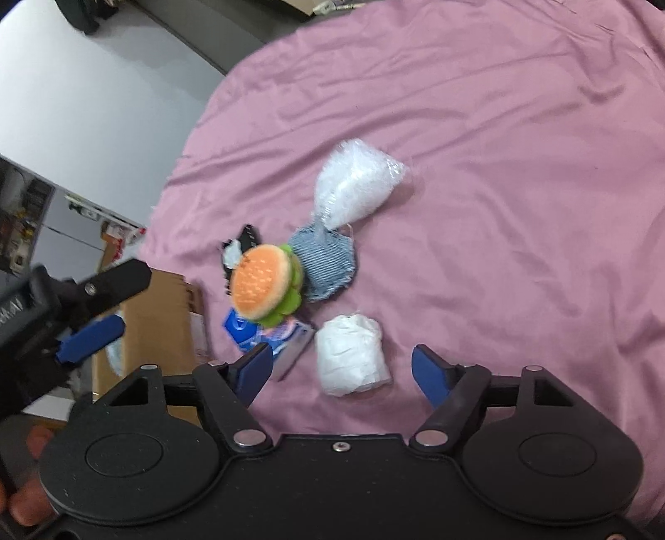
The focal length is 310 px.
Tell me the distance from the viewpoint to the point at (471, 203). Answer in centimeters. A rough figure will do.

18 cm

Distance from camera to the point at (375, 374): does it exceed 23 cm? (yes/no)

no

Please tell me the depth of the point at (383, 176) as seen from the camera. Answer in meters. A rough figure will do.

0.19 m

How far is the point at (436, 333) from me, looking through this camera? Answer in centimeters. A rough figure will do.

17 cm

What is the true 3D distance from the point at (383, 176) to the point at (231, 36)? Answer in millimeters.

1409 mm

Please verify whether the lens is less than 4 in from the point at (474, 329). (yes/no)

no

